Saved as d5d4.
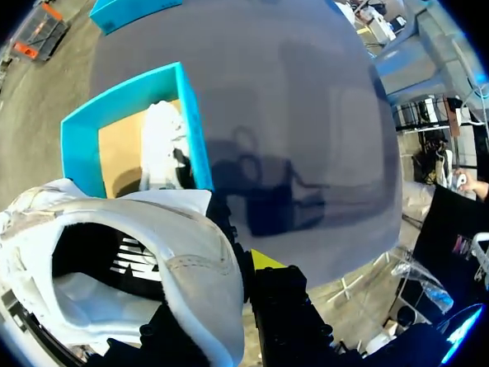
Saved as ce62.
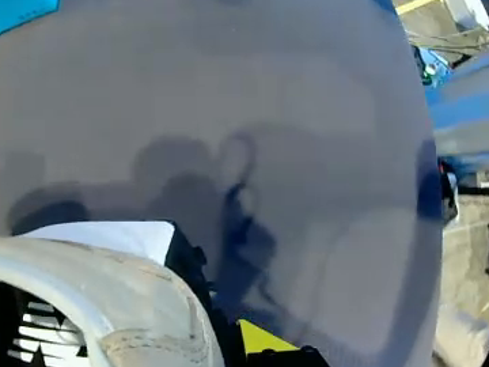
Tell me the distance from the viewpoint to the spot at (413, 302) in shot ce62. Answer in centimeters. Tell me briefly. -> Roughly 44.7 centimeters from the viewpoint.
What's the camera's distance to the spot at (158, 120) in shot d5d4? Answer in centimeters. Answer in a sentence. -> The depth is 28.4 centimeters.
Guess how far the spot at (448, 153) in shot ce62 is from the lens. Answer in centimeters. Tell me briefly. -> Close to 74.6 centimeters.
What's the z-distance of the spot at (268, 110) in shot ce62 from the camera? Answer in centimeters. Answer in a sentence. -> The depth is 40.4 centimeters.
